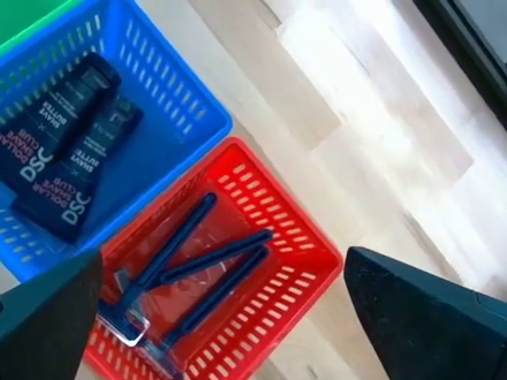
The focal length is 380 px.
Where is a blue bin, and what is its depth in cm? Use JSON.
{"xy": [105, 27], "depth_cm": 24.5}
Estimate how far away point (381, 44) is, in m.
0.33
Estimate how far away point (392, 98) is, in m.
0.33
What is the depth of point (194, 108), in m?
0.25
